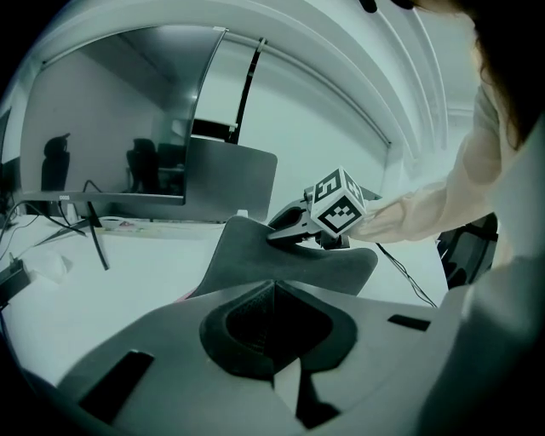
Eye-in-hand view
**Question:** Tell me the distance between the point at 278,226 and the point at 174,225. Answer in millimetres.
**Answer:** 307mm

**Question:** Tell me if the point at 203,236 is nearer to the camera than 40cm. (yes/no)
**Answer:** yes

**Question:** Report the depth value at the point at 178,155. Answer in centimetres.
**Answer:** 17.2cm

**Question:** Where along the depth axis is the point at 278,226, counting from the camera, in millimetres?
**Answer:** 296mm

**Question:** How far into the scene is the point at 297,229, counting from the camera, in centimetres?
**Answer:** 23.7cm

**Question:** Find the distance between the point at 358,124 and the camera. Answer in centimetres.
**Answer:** 90.1cm

